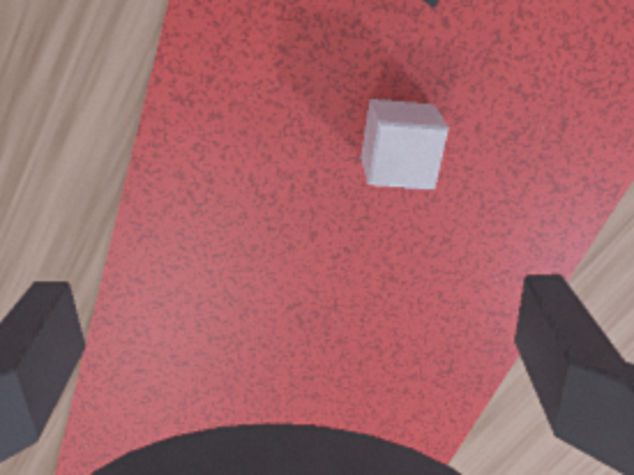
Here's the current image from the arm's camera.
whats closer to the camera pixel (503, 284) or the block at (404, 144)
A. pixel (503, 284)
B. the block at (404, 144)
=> B
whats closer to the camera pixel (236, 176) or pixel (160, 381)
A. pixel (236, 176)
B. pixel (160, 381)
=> A
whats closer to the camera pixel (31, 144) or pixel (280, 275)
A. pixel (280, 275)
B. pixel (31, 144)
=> B
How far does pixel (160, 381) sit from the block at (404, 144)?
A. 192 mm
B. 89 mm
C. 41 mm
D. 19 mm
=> A
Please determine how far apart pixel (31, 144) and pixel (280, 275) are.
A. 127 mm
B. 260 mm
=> A
